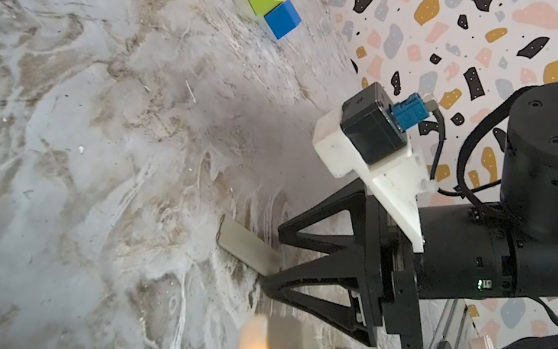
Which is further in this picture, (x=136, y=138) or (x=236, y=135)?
(x=236, y=135)

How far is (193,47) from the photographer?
328 millimetres

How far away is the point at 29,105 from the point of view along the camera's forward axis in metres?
0.20

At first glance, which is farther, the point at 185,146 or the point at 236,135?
the point at 236,135

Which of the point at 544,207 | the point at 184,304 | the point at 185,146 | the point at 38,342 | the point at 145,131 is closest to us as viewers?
the point at 38,342

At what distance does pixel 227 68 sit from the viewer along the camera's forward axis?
1.179 feet

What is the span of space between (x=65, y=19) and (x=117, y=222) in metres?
0.12

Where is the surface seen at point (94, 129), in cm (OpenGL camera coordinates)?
(-10.2, 2.4, -22.0)

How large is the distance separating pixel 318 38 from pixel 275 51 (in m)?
0.19

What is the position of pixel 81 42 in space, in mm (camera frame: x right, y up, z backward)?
(-118, 73, -235)

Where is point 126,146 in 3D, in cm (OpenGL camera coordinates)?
(-9.0, 1.5, -23.4)

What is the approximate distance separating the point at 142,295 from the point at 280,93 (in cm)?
27.1

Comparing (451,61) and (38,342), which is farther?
(451,61)

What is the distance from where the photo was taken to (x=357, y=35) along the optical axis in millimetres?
794

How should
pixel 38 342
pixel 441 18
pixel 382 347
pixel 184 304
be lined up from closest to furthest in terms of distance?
pixel 38 342 → pixel 184 304 → pixel 382 347 → pixel 441 18

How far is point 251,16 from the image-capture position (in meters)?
0.44

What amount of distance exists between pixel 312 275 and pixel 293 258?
0.07 meters

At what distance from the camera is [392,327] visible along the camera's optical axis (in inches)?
9.68

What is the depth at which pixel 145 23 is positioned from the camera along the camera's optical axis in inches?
11.39

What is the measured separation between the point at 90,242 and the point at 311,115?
1.061 feet

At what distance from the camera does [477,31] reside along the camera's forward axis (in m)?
0.69

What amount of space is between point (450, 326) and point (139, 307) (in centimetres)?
53.8

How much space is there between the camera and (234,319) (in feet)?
0.84
